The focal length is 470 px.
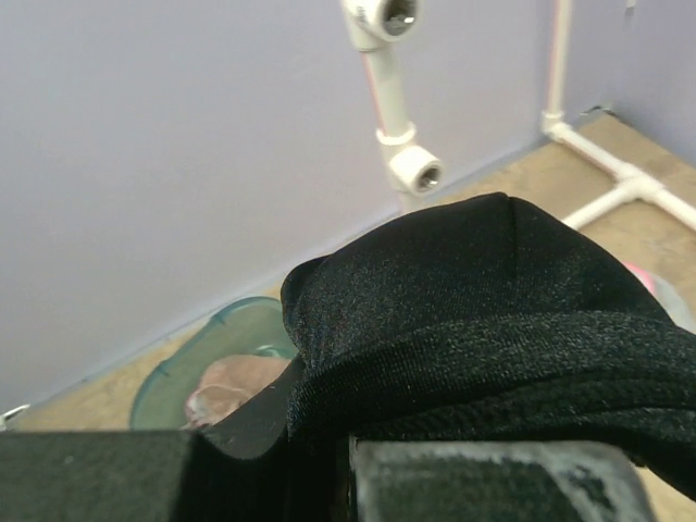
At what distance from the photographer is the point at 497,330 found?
0.246ft

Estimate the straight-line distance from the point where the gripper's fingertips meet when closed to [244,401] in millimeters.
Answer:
470

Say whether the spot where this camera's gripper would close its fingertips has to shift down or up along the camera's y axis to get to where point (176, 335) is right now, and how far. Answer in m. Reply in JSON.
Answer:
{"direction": "down", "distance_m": 0.093}

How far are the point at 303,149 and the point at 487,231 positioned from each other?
58.4 cm

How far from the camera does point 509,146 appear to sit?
31.97 inches

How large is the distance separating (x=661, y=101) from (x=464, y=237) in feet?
2.782

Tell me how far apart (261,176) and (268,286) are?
0.196 metres

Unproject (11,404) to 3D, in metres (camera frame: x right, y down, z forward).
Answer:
(-0.528, 0.224, 0.736)

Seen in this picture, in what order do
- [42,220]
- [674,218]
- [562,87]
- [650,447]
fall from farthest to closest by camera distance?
[562,87]
[674,218]
[42,220]
[650,447]

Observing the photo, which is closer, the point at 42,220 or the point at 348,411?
the point at 348,411

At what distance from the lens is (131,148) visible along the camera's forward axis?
55.9 cm

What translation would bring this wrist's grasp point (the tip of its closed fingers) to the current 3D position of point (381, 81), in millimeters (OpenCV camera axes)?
(30, -165, 211)

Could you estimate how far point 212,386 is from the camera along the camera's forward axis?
1.974 ft

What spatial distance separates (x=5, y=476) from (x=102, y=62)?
559 millimetres

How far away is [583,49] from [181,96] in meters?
0.622

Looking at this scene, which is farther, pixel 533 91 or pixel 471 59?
pixel 533 91

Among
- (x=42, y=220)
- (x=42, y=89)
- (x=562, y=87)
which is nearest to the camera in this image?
(x=42, y=89)

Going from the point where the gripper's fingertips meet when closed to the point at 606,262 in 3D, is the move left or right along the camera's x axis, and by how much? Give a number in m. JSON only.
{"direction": "right", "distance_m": 0.057}

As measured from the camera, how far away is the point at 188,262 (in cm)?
69.9

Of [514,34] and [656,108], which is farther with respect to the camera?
[656,108]

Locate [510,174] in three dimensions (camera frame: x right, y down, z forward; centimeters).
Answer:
(27.5, -14.6, 78.2)

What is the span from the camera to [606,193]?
71.0 cm

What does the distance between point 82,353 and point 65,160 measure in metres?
0.331

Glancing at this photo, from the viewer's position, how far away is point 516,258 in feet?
0.306

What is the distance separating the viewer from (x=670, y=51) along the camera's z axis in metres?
0.693

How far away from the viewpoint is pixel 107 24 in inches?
18.52

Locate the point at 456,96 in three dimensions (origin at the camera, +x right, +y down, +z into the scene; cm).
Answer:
(16.4, -24.8, 70.2)
